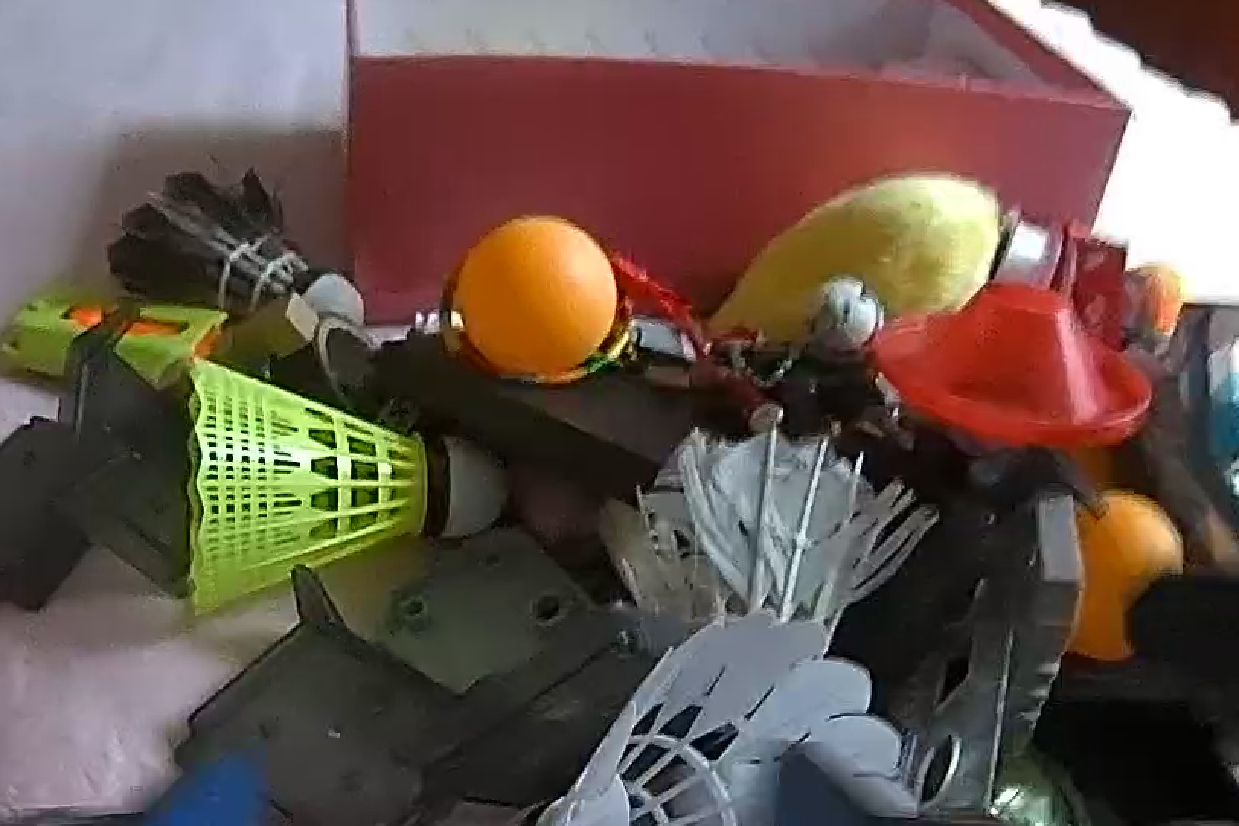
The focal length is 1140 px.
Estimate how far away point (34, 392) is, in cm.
34.4
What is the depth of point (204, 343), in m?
0.35
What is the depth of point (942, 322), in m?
0.27
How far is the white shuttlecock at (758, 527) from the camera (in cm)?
25.7
